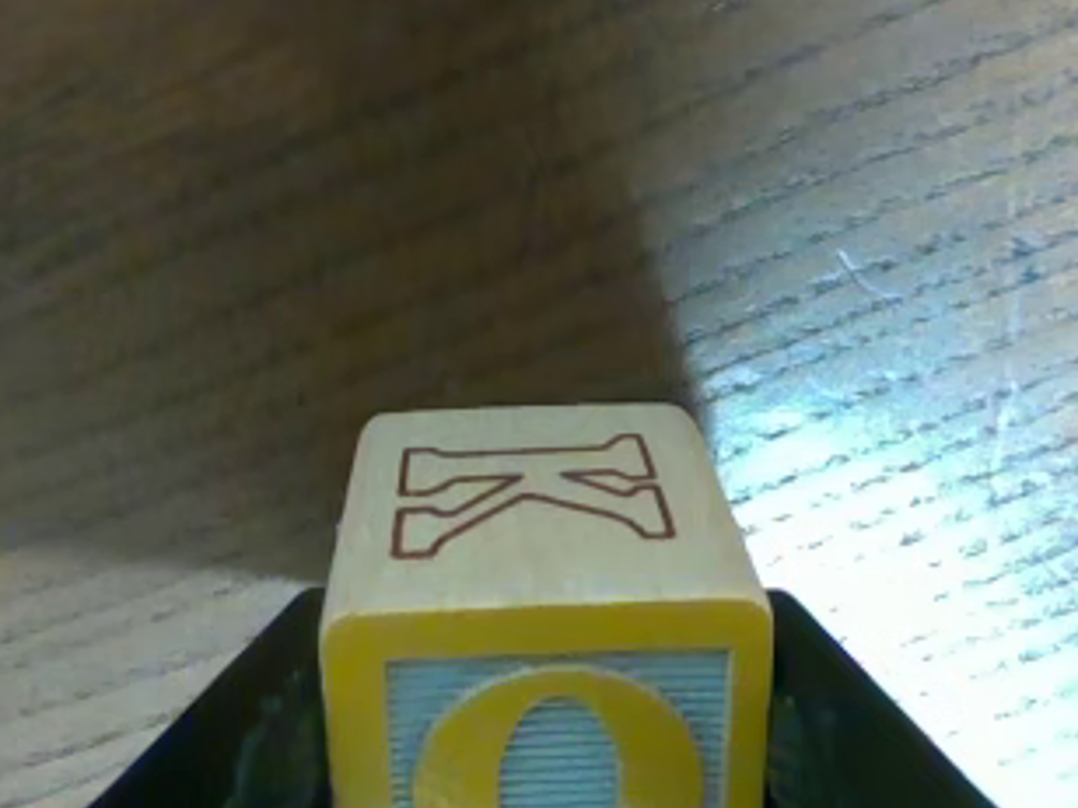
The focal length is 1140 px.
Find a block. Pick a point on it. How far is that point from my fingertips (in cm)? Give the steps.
Where the fingertips would meet: pixel (518, 655), depth ≈ 9.5 cm
Block: pixel (547, 606), depth ≈ 7.4 cm
Forward = object depth - fingertip depth = 7.4 - 9.5 = -2.1 cm
Right of the fingertips ≈ 0.2 cm
Down from the fingertips ≈ -1.1 cm
Distance = √(forward² + right² + down²) = √((-2.1)² + 0.2² + (-1.1)²) = 2.4 cm
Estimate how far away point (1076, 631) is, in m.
0.11
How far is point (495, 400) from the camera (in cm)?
10.1
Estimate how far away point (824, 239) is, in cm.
9.8
